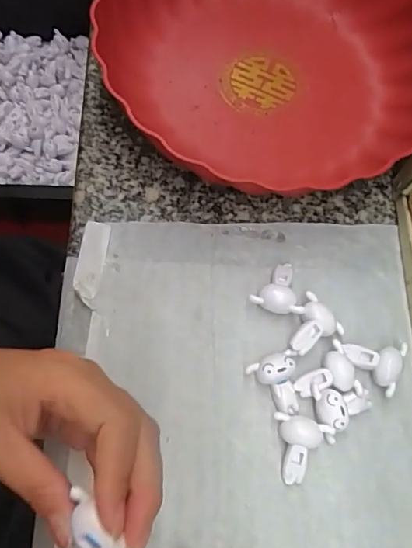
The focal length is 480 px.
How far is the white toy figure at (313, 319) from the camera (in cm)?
29.1
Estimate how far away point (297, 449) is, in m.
0.26
